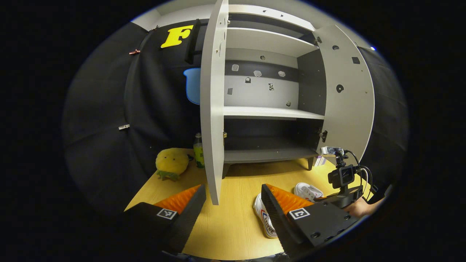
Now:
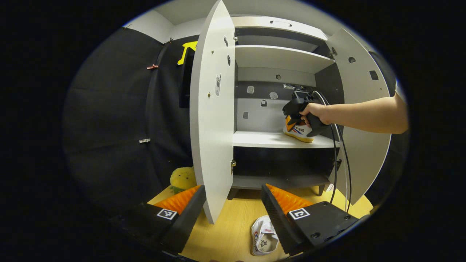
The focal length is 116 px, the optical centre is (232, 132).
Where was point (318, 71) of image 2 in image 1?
[300, 55]
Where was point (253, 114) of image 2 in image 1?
[237, 90]
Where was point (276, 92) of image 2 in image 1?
[260, 71]
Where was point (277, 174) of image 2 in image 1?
[266, 147]
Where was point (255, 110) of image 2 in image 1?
[239, 87]
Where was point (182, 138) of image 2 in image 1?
[163, 121]
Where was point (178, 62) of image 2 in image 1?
[162, 46]
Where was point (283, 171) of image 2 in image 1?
[271, 145]
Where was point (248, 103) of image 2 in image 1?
[232, 80]
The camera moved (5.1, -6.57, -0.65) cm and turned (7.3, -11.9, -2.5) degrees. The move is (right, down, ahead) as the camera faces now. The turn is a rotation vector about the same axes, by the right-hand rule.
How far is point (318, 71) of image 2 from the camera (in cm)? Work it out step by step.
In image 1: (300, 55)
Lens distortion: too large to triangulate
Depth ≈ 45.4 cm
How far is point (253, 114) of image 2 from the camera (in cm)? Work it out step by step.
In image 1: (237, 90)
Lens distortion: too large to triangulate
Depth ≈ 63.2 cm
